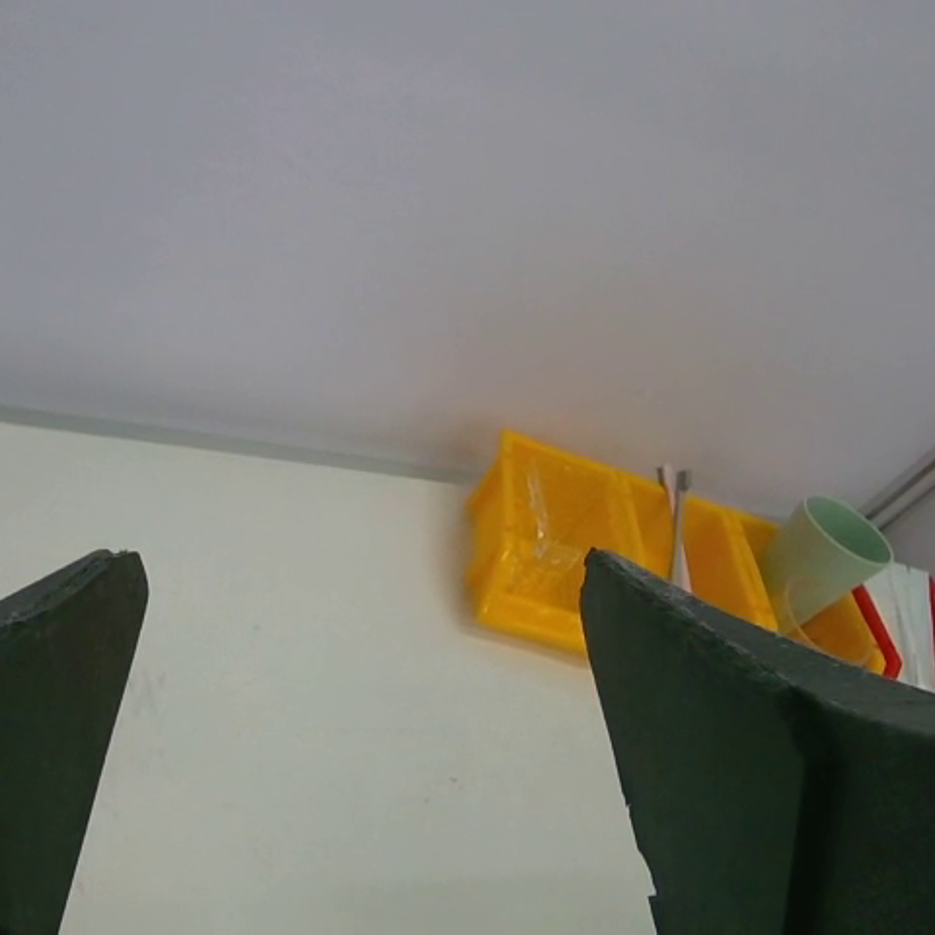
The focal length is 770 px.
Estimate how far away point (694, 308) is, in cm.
66.5
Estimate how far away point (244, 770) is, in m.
0.48
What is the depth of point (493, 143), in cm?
53.2
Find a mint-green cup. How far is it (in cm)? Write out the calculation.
Location: (828, 550)
Endpoints: (787, 521), (840, 596)
Size in the image = √((840 - 787)² + (596 - 521)²) = 92 px
True size ≈ 7.7 cm
Distance = focal length · true size / size in the image = 770 · 7.7 / 92 = 64.4 cm
